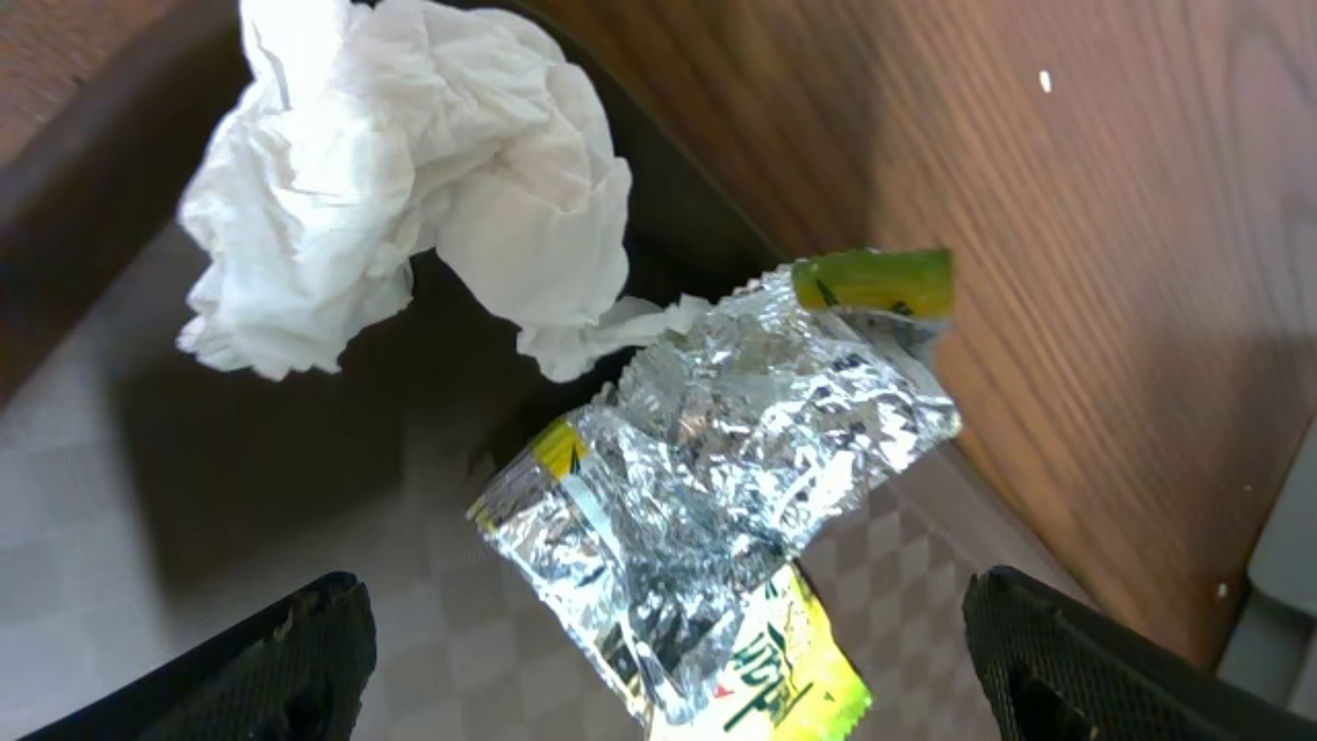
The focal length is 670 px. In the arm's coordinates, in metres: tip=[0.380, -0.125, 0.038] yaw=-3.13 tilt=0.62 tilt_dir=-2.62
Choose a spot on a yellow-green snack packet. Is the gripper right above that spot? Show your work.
Yellow-green snack packet: pixel (793, 692)
Where the gripper would land: (564, 530)
Error right in the image ≈ 0.062 m
Error up in the image ≈ -0.058 m
Image right, in the arm's axes = (cos(yaw), sin(yaw)) = (cos(-3.13), sin(-3.13)) = (-1.000, -0.012)
Image up, in the arm's axes = (-sin(yaw), cos(yaw)) = (0.012, -1.000)
Move = error right × image right + error up × image up = 0.062 × (-1.000, -0.012) + (-0.058) × (0.012, -1.000) = (-0.063, 0.057) m
Target = tip + move = (0.380, -0.125) + (-0.063, 0.057) = (0.317, -0.068) m
Length of the move = √((-0.063)² + 0.057²) = 0.085 m
Lined up (within 0.02 m)? 0.085 ≥ 0.02, so no
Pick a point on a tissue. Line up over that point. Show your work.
Tissue: pixel (414, 140)
Where the gripper would land: (564, 530)
Error right in the image ≈ -0.026 m
Error up in the image ≈ 0.063 m
Image right, in the arm's axes = (cos(yaw), sin(yaw)) = (cos(-3.13), sin(-3.13)) = (-1.000, -0.012)
Image up, in the arm's axes = (-sin(yaw), cos(yaw)) = (0.012, -1.000)
Move = error right × image right + error up × image up = -0.026 × (-1.000, -0.012) + 0.063 × (0.012, -1.000) = (0.027, -0.063) m
Target = tip + move = (0.380, -0.125) + (0.027, -0.063) = (0.407, -0.188) m
Length of the move = √(0.027² + (-0.063)²) = 0.069 m
Lined up already (within 0.02 m)? 0.069 ≥ 0.02, so no
